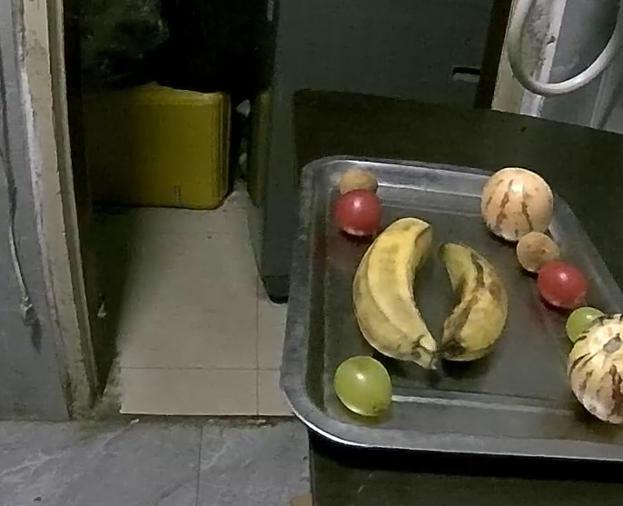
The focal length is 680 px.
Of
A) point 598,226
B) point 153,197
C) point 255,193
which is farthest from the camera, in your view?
point 153,197

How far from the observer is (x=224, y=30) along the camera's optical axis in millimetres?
1817

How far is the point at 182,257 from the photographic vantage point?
1828 millimetres

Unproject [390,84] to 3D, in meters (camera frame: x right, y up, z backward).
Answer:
(0.163, 0.366, -1.406)

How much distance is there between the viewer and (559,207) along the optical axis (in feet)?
1.679

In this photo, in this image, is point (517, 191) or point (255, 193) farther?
point (255, 193)

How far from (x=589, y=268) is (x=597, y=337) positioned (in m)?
0.134

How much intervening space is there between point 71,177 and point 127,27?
0.816 metres

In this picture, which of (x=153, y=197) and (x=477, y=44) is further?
(x=153, y=197)

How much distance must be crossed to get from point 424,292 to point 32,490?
1.035 metres

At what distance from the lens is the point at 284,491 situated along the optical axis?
3.932ft

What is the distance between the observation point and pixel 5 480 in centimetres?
116.1

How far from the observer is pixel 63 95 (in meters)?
1.025

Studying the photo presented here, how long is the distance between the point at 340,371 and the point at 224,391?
3.684 ft

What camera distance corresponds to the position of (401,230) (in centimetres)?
40.5

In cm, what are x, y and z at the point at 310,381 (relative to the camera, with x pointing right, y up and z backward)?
(-0.1, -6.0, -31.0)

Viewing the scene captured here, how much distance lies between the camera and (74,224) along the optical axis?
3.739ft

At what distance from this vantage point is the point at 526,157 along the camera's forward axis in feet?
2.083

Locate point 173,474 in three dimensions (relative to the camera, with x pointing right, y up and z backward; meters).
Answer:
(-0.266, -0.414, -1.212)

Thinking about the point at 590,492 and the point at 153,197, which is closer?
the point at 590,492

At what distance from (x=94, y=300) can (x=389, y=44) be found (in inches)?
31.13

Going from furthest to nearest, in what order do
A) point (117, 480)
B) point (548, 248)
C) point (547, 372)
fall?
point (117, 480), point (548, 248), point (547, 372)
